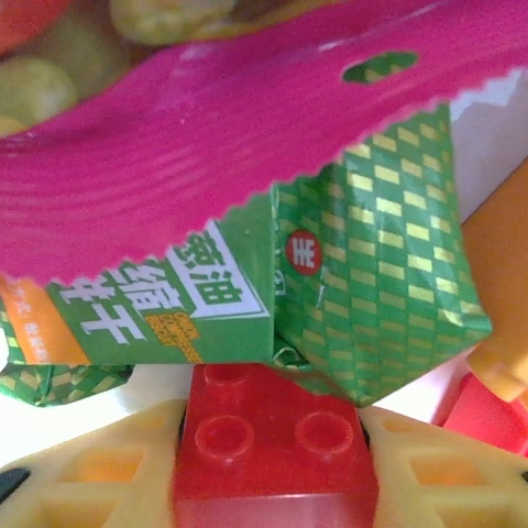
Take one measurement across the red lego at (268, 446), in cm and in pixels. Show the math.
Physical span ≈ 3.2 cm
Opposite edges: (179, 446), (367, 446)
Span in the image = 367 − 179 = 188 px
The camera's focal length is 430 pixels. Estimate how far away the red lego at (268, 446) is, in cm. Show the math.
Distance from the camera = focal length × physical span / span in the image = 430 × 3.2 / 188 = 7.3 cm
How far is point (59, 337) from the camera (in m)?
0.064
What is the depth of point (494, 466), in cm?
6.5
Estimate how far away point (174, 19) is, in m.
0.039
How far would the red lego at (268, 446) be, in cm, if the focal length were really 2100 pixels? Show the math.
Distance from the camera = focal length × physical span / span in the image = 2100 × 3.2 / 188 = 35.7 cm
